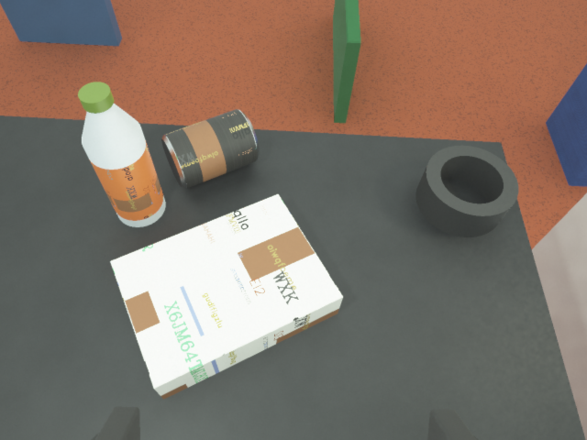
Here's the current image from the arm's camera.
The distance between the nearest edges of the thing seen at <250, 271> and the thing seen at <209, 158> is 75 mm.
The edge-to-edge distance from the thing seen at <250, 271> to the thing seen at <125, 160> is 60 mm.
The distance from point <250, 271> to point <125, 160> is 177 mm.
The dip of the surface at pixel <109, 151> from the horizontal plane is 64°.
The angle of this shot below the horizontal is 56°.
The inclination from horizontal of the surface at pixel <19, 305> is 0°.
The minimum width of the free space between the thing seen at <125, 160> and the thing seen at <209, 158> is 25 mm.
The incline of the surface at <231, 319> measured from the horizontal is 0°.
